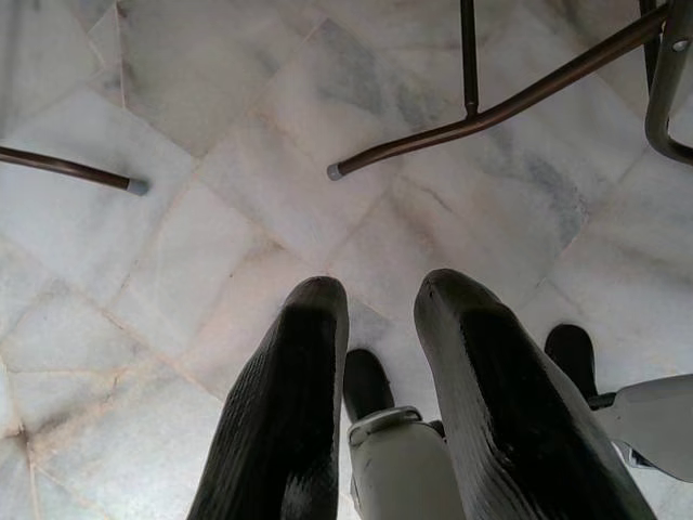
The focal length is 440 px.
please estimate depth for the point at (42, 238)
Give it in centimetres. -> 72 centimetres
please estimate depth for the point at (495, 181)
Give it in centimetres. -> 72 centimetres
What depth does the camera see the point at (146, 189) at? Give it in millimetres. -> 725 millimetres
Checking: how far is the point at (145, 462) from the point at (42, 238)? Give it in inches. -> 16 inches
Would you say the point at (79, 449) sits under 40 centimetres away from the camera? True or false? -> false
